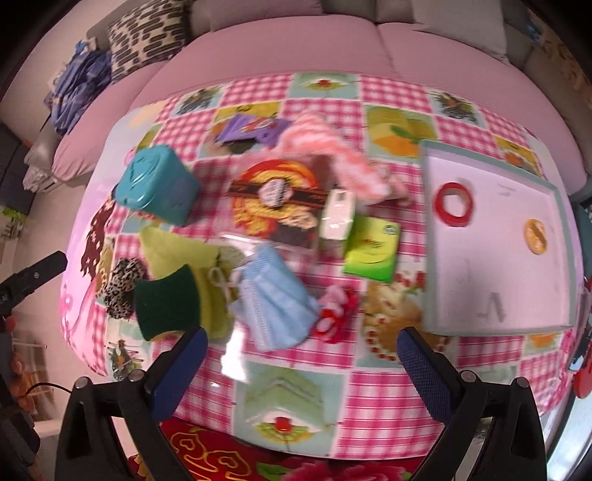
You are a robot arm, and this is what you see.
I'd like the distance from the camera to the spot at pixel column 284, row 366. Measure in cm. 22 cm
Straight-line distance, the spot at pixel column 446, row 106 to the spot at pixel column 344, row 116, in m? 0.20 m
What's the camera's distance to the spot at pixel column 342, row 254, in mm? 220 mm
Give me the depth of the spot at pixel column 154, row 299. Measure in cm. 22 cm
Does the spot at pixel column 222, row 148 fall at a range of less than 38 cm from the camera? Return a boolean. true
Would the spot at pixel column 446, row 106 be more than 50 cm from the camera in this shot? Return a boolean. false
